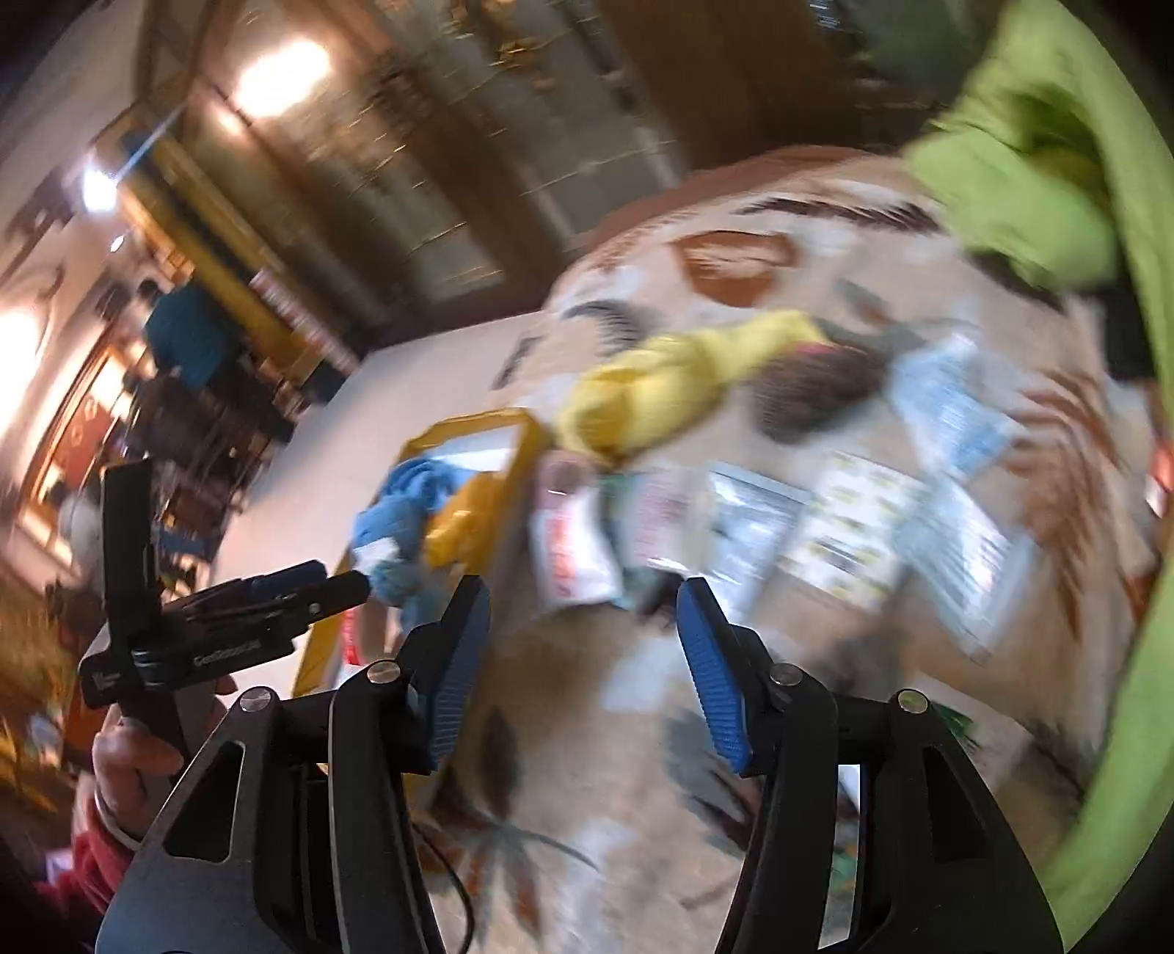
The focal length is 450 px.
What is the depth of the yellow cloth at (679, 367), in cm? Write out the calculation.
Physical size: about 5.8 cm
Edges: (662, 335), (705, 414)
Apparent size = sqrt((705 - 662)^2 + (414 - 335)^2) = 90 px
Distance from the camera = focal length * physical size / apparent size = 450 * 5.8 / 90 = 29.0 cm
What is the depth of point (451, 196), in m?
1.207
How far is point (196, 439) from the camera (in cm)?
210.4
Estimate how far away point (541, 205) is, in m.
1.130
